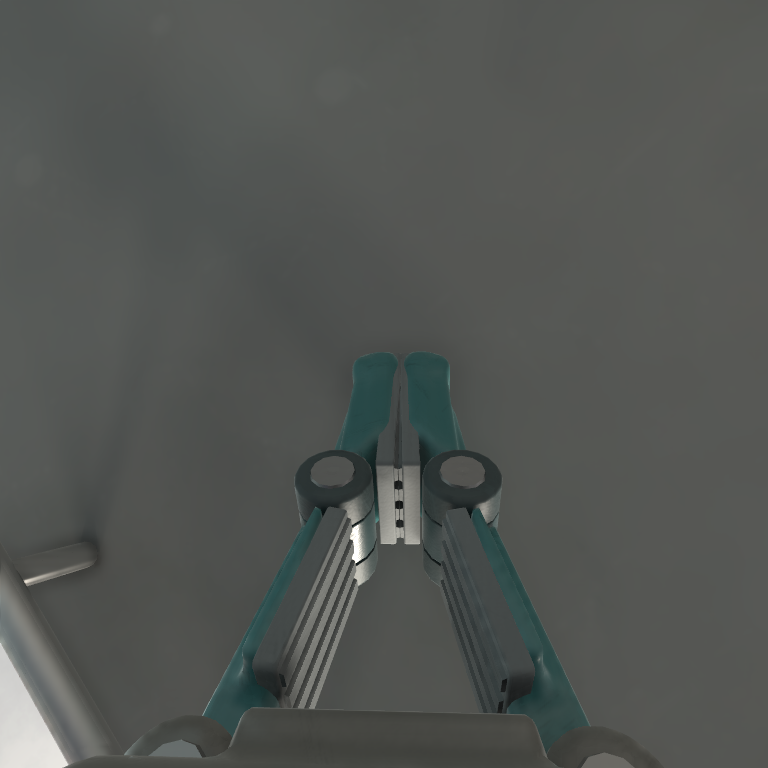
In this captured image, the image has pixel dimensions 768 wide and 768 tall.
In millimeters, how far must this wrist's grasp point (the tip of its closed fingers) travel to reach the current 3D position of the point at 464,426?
46

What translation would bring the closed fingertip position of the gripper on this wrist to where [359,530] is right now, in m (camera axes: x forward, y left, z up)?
(-0.034, 0.009, -0.019)

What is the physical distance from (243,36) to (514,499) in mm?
202

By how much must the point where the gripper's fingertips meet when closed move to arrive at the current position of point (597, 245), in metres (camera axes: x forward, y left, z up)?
(0.036, -0.064, 0.054)

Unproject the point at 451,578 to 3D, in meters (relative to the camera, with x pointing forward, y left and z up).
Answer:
(0.093, -0.012, -0.034)

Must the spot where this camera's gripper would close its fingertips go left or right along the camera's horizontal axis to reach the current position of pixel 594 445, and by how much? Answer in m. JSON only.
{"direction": "right", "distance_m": 0.061}

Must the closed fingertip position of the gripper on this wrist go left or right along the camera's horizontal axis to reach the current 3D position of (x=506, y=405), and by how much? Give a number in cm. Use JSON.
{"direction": "right", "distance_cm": 3.5}

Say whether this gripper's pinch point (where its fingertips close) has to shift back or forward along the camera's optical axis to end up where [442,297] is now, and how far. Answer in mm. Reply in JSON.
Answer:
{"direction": "forward", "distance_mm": 46}

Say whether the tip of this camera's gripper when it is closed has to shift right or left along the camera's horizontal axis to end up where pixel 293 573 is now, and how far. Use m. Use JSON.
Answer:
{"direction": "left", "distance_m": 0.019}

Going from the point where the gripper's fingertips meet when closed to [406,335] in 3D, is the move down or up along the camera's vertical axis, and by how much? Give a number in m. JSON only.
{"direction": "up", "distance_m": 0.026}

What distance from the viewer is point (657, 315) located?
16.6 cm

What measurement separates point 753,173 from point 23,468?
0.279 meters

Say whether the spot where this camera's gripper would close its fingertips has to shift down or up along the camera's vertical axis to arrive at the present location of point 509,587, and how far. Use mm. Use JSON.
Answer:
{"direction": "down", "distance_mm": 21}

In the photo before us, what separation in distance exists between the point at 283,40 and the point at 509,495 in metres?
0.188

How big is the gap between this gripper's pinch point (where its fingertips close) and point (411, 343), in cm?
5.2

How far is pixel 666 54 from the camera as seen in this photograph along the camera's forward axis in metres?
0.173

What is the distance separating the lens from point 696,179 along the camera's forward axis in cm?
16.8

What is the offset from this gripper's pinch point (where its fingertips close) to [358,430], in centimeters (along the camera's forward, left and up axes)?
(-2.3, 1.0, -0.1)

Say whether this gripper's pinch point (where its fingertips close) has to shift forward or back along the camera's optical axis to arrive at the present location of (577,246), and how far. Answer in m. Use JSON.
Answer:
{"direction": "forward", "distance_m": 0.038}

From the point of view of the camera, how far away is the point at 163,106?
21.5 centimetres
